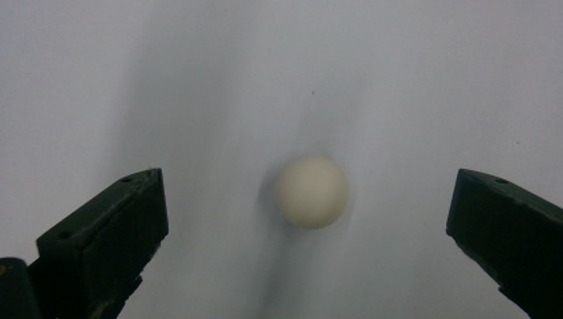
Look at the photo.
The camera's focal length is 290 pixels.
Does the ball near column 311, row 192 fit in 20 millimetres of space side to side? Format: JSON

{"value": false}

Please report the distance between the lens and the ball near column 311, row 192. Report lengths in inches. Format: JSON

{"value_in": 5.4}

